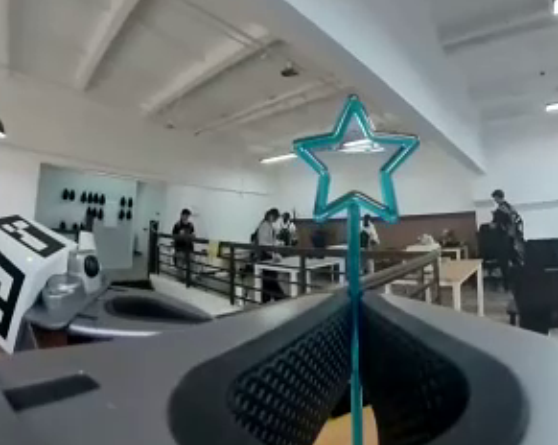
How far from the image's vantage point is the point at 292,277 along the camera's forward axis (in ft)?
12.485

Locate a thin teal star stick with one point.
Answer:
[355, 154]

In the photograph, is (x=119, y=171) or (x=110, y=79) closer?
(x=110, y=79)

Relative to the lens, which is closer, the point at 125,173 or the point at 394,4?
the point at 394,4

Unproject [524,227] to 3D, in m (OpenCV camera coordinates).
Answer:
(4.116, 0.290, 3.879)

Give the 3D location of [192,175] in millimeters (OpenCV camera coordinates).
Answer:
(-1882, -962, 6359)

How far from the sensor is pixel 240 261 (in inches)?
169.59

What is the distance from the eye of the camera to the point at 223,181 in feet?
20.711

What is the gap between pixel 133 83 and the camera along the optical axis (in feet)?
15.890

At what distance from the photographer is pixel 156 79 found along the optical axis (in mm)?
4667

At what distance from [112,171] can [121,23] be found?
3439mm

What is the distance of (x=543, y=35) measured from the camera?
1.926m

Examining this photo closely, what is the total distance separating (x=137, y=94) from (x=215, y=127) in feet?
5.584

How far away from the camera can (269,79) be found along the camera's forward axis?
13.500 ft

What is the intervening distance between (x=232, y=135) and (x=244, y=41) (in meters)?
3.241

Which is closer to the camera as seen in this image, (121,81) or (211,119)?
(121,81)

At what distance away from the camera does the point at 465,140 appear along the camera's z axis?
2944 mm

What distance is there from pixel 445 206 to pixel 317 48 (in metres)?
4.565
